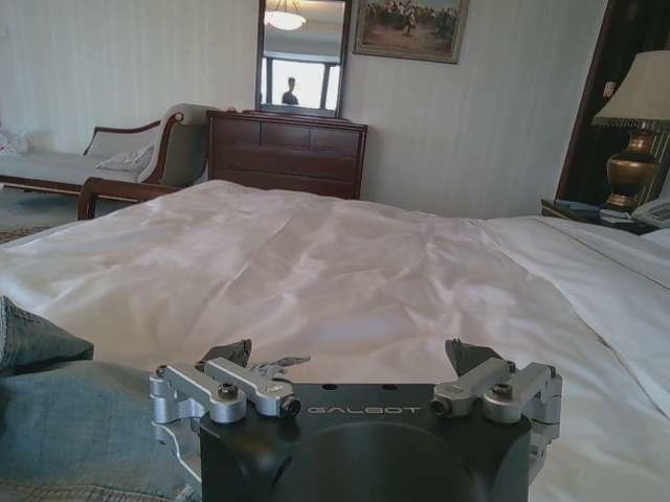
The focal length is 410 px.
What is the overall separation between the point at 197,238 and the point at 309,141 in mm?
2168

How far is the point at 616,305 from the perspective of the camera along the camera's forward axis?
663mm

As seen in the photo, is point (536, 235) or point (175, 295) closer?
point (175, 295)

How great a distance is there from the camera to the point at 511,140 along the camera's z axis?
3.236 metres

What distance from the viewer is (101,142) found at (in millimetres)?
3483

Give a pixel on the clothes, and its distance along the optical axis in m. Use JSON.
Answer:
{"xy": [63, 418], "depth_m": 0.349}

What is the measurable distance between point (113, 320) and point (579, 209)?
6.802 feet

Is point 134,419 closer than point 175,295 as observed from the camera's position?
Yes

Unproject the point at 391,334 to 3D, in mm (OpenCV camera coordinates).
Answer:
(90, 119, 605)

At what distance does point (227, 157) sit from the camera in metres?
3.039

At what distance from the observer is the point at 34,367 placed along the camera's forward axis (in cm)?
37.1

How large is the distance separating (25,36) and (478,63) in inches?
145.98

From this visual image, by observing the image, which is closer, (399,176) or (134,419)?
(134,419)

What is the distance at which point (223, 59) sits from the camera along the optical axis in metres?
3.288

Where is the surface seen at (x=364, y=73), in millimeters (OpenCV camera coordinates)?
(275, -1422, 3213)

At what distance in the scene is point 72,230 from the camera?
2.885 feet

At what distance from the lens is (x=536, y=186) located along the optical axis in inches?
130.57

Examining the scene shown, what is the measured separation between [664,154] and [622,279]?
1827 millimetres
